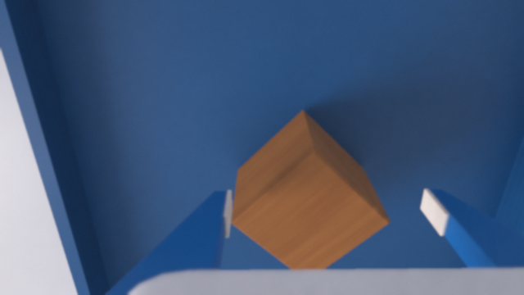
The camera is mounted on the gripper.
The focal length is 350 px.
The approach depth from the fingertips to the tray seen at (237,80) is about 0.047 m.
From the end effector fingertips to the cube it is 0.008 m.
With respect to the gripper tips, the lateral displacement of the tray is 0.036 m to the left.
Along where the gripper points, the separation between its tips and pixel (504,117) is 0.047 m.
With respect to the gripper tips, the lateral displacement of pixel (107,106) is 0.099 m to the left.
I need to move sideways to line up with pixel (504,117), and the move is 0.093 m to the right.
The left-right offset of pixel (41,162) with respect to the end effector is 0.125 m to the left.
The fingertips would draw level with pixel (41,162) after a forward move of 0.029 m.
